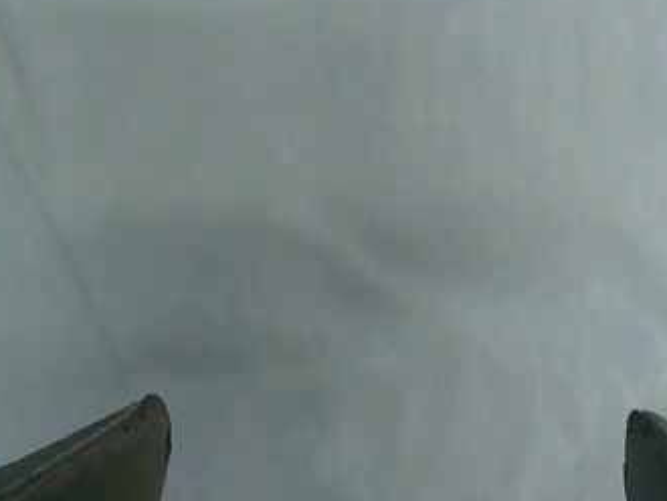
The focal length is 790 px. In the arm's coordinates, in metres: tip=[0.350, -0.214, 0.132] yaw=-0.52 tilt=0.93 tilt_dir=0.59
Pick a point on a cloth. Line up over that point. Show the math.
Cloth: pixel (417, 158)
Going straight down, the gripper lands at: (216, 357)
Gap right in the picture ≈ 0.070 m
Gap up in the picture ≈ 0.067 m
Picture right, in the arm's axes = (cos(yaw), sin(yaw)) = (cos(-0.52), sin(-0.52)) = (0.868, -0.497)
Picture up, in the arm's axes = (-sin(yaw), cos(yaw)) = (0.497, 0.868)
Move = gap right × picture right + gap up × picture up = 0.070 × (0.868, -0.497) + 0.067 × (0.497, 0.868) = (0.094, 0.023) m
Goal = tip + move = (0.350, -0.214) + (0.094, 0.023) = (0.444, -0.191) m
Distance to move = √(0.094² + 0.023²) = 0.097 m
Lined up before moving (within 0.02 m)? 0.097 ≥ 0.02, so no
